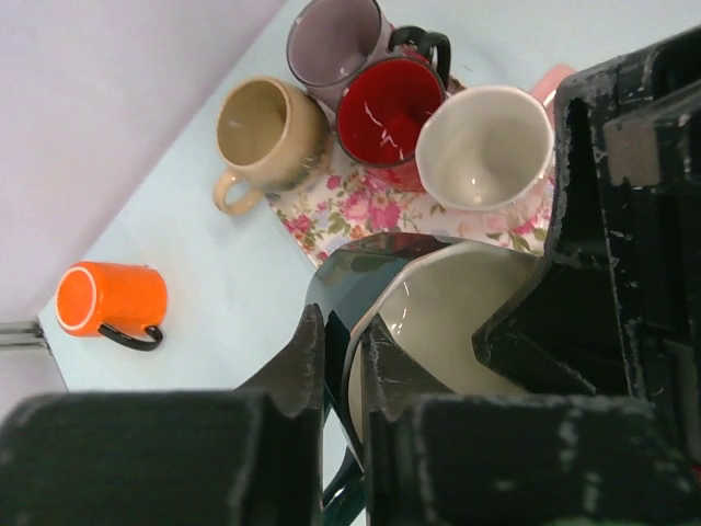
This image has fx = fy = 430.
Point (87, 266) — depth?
0.46 m
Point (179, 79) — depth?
0.50 m
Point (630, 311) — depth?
0.08 m
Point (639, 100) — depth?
0.07 m
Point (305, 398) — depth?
0.08 m
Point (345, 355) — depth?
0.12 m
